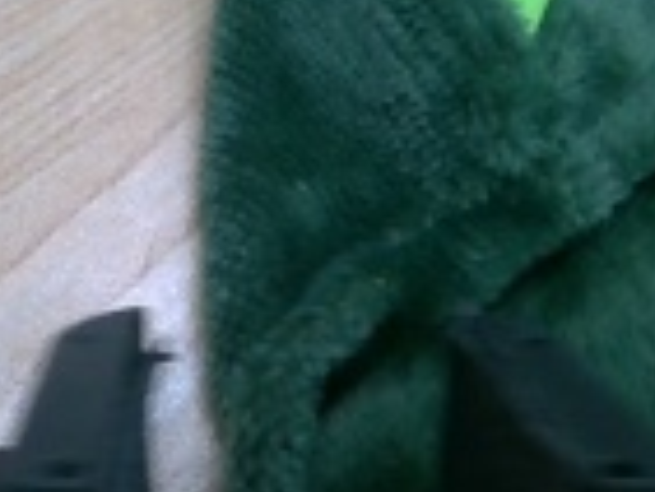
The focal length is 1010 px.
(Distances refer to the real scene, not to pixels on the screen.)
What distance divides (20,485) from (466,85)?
0.072 meters

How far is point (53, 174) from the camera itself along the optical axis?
122mm

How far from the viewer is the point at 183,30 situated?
5.38 inches

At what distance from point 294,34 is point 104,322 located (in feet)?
0.140

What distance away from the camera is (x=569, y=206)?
113 millimetres

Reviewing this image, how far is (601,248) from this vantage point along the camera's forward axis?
4.46 inches

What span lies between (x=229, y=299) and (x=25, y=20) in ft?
0.157

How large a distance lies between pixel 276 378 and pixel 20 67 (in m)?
0.058

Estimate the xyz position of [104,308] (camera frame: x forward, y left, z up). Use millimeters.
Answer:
(116, 26, -7)

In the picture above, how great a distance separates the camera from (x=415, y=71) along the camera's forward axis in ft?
0.398

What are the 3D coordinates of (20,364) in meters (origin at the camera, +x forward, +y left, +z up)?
(0.111, 0.035, -0.013)

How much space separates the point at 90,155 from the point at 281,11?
0.029 m

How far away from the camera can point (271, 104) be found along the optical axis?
0.408 feet

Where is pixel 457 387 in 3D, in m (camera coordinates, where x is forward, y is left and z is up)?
(0.092, -0.011, -0.013)

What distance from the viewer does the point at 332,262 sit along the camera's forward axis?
0.363 feet

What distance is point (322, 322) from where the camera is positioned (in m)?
0.098

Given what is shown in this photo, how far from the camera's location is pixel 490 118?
11.9cm

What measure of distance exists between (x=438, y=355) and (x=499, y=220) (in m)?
0.018
